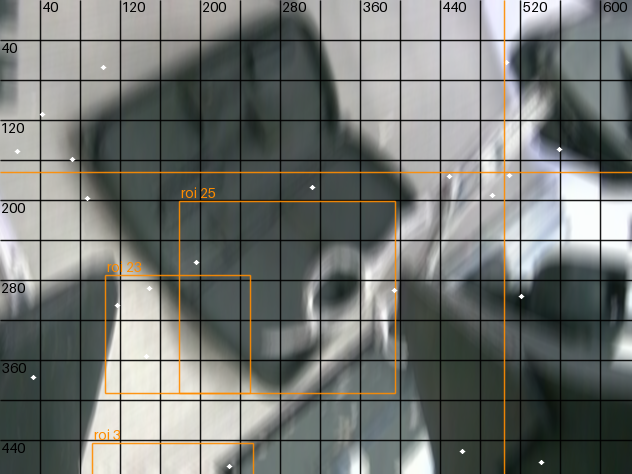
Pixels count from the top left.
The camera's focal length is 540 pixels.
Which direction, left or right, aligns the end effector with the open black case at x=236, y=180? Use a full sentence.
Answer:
From the hand's current position, the open black case at x=236, y=180 is to the left.
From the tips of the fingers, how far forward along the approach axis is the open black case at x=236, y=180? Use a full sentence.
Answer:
Looking down the gripper's axis, the fingertips are behind the open black case at x=236, y=180 by 7.0 in.
